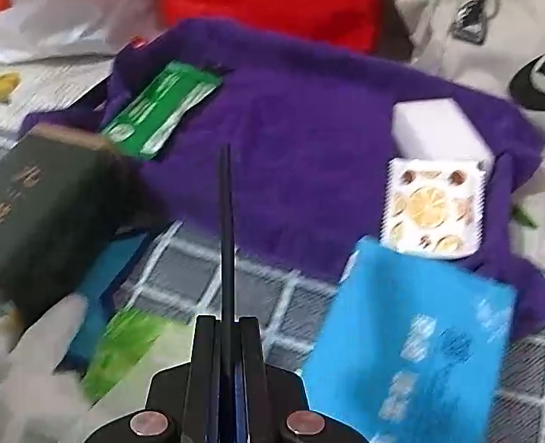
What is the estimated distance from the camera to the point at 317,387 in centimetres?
18.5

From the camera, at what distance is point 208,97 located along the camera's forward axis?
40.7 centimetres

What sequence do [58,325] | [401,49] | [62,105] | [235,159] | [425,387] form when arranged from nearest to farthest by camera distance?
[425,387] → [58,325] → [235,159] → [62,105] → [401,49]

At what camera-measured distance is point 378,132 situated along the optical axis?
0.373 metres

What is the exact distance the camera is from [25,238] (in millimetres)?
230

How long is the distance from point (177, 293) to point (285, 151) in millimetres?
144

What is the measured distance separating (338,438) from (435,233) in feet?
0.743

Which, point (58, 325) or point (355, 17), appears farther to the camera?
point (355, 17)

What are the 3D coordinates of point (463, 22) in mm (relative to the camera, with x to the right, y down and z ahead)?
(169, -169, 356)

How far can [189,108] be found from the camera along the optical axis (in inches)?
15.09

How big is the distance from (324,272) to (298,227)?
34mm

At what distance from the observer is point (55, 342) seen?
219 millimetres

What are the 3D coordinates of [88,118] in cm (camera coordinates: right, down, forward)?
(-15.1, -8.6, 36.0)

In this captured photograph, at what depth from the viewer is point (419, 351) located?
190 mm

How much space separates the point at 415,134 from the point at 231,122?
15.0cm

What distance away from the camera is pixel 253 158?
35.2 cm

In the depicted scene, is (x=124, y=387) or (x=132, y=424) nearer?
(x=132, y=424)

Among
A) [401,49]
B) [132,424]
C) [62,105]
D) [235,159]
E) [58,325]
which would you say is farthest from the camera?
[401,49]

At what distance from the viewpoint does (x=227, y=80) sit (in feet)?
1.397

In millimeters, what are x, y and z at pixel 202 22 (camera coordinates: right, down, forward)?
(-69, -203, 443)

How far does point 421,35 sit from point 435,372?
340mm

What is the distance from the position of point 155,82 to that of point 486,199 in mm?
294

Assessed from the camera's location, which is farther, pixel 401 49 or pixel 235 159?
pixel 401 49
